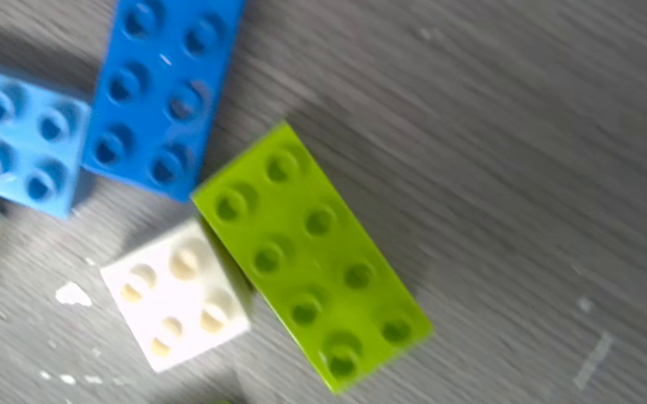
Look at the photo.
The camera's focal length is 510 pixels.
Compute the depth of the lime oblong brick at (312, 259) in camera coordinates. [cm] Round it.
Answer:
13 cm
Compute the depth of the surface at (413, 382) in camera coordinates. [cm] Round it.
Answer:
16 cm
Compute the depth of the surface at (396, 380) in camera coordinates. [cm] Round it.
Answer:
16 cm
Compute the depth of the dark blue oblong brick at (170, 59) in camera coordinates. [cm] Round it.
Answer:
12 cm
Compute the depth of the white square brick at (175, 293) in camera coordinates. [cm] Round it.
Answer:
13 cm
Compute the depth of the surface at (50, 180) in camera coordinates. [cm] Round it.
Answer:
12 cm
